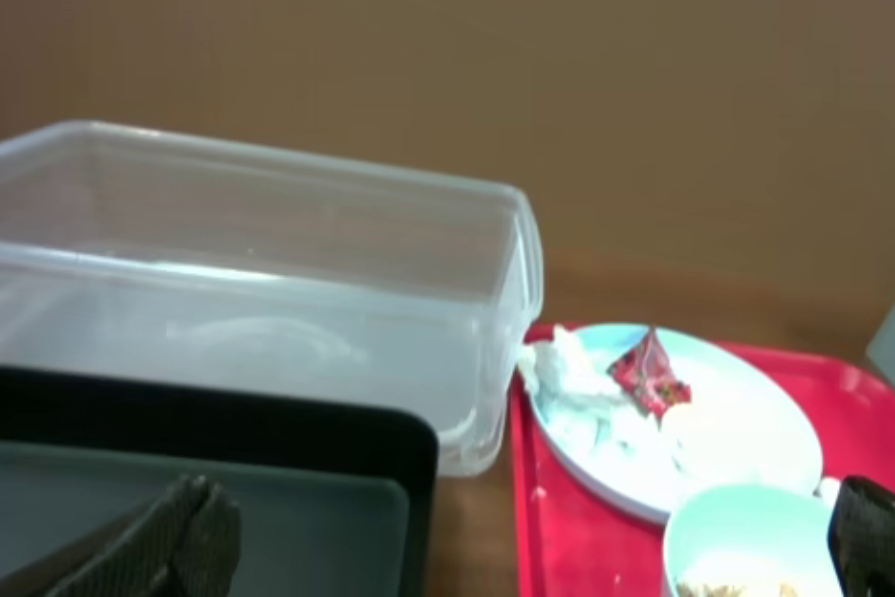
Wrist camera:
Hit the black tray at (56, 448) sideways toward the farthest side edge of the frame. Which way is that, left or right?
=> Right.
To spot the plate at (641, 485) near the end of an edge-to-edge sweep of the photo, should the sweep begin at the right or left edge?
=> Left.
Would tapping the plate at (641, 485) from the right move it closer to the middle of the image?
=> Yes.
